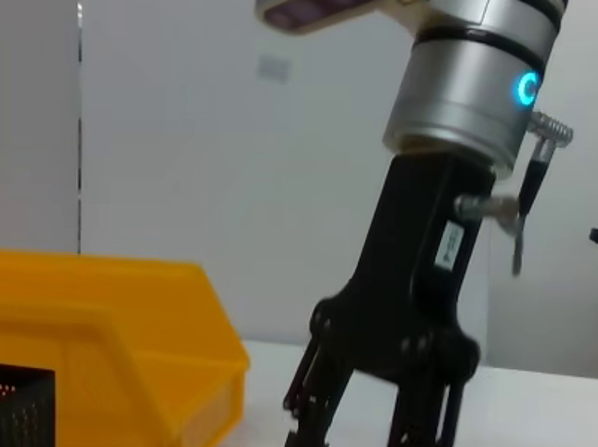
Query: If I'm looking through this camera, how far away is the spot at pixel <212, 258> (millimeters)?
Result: 902 mm.
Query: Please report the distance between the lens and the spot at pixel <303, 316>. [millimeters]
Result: 883 mm.
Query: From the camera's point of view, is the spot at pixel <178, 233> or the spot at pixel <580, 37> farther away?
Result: The spot at pixel <580, 37>.
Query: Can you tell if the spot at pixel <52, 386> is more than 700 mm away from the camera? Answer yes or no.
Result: No.
